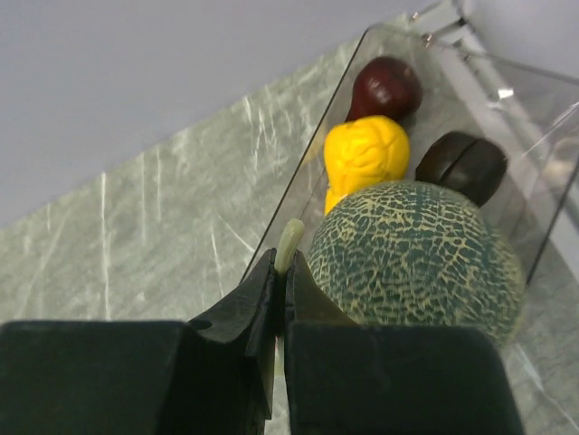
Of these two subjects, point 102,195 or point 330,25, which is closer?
point 330,25

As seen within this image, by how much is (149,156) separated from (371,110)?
216 mm

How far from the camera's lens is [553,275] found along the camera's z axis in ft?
0.833

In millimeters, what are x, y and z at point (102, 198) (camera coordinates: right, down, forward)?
(-190, -17, 347)

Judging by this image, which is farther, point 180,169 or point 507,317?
point 180,169

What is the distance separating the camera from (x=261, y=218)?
308 millimetres

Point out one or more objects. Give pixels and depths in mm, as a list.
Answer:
- ribbed melon (415, 258): 164 mm
- tray (544, 235): 263 mm
- yellow fruit (365, 154): 233 mm

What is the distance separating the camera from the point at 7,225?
1.200ft

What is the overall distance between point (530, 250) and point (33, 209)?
457 mm

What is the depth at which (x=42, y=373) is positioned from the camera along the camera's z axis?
0.031m

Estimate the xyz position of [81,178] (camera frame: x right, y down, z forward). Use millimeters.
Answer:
(-211, -37, 347)

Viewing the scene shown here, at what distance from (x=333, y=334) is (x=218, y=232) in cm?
29.0

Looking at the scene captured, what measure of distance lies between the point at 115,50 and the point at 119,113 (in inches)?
2.57

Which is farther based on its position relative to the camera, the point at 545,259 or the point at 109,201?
the point at 109,201

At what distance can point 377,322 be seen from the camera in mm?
156

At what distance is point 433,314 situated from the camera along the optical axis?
0.156 meters

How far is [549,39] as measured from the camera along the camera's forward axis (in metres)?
0.261

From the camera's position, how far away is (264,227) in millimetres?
306
